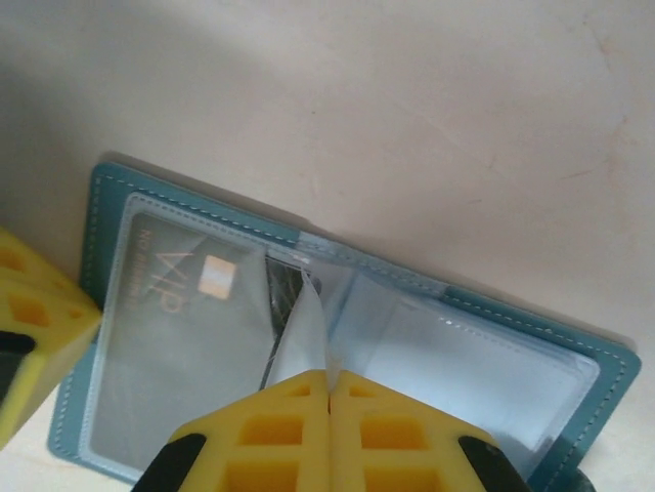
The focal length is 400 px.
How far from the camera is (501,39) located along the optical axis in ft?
0.30

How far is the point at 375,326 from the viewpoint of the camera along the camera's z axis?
0.12 m

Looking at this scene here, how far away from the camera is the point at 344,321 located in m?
0.12

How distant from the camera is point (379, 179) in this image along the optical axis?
105 millimetres

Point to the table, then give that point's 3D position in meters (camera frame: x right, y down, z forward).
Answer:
[409,103], at (0.021, -0.035, 0.099)

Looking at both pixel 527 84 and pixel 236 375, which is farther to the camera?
pixel 236 375

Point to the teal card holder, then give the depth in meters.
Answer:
[100, 210], 0.115 meters

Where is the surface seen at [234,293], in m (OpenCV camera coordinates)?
(-0.026, 0.014, 0.117)

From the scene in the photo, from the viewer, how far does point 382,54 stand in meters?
0.10

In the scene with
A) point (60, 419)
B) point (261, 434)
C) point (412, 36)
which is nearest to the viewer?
point (261, 434)

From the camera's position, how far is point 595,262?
0.349ft

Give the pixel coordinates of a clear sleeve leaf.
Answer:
[300,333]

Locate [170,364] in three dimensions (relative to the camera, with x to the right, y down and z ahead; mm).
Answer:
(-50, 38, 128)

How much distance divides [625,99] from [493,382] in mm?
81

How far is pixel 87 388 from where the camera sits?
0.444ft

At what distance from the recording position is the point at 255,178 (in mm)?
109

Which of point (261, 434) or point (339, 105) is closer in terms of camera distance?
point (261, 434)

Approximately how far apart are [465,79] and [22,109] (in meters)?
0.12

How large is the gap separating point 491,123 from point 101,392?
5.74 inches

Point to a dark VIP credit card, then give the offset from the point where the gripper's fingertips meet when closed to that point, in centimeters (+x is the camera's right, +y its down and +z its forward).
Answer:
(194, 297), offset (-4.0, -1.8, 2.5)
